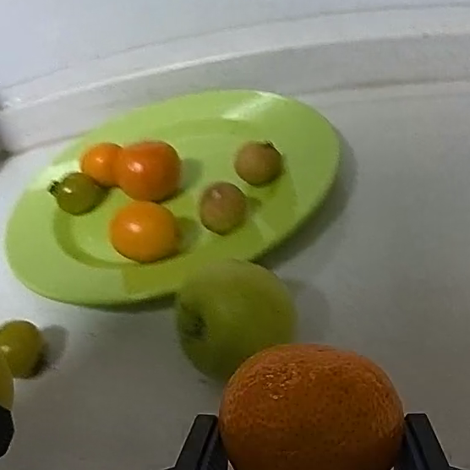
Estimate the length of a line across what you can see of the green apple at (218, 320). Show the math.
Physical span ~ 4.7 cm
Edge pixels: (181, 344), (281, 282)
Span in the image = sqrt((281 - 181)**2 + (344 - 282)**2) = 118 px
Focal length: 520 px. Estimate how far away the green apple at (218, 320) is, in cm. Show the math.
Depth = focal length * physical span / span in the image = 520 * 4.7 / 118 = 20.7 cm
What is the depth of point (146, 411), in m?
0.21
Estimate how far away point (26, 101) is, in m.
0.40
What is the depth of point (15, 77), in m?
0.38
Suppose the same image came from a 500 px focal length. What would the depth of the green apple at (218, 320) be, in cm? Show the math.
Depth = focal length * physical span / span in the image = 500 * 4.7 / 118 = 19.9 cm
